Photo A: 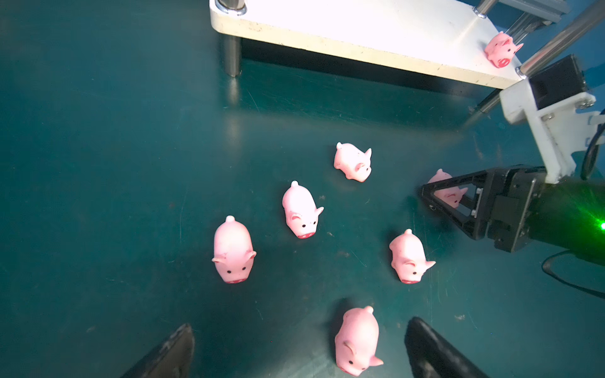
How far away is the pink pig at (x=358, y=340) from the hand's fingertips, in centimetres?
9.9 cm
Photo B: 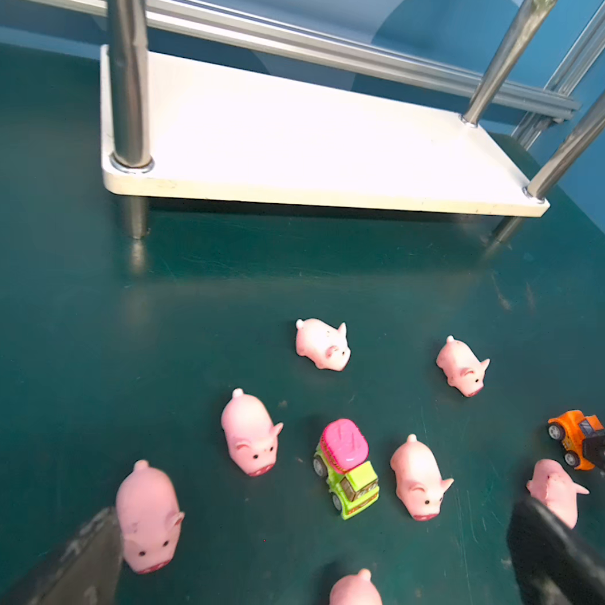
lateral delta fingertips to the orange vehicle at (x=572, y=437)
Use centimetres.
22.6 cm to the right
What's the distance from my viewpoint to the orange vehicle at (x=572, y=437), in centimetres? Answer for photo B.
33.1 cm
